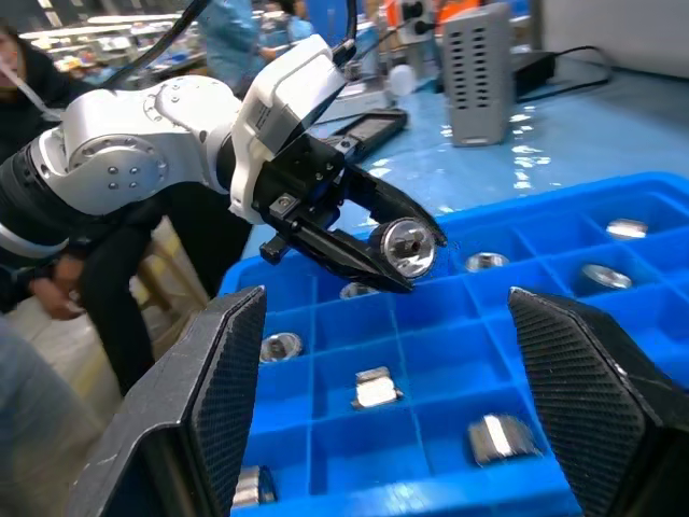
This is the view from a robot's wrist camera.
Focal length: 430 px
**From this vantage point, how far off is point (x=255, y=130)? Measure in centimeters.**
Around 22.1 cm

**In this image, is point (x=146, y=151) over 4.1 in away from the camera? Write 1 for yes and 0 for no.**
1

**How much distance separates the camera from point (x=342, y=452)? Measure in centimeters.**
Around 22.6 cm

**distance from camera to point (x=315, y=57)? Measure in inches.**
Around 7.9 in

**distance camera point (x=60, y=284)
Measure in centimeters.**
Around 95.5 cm

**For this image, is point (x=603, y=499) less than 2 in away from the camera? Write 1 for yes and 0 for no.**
0

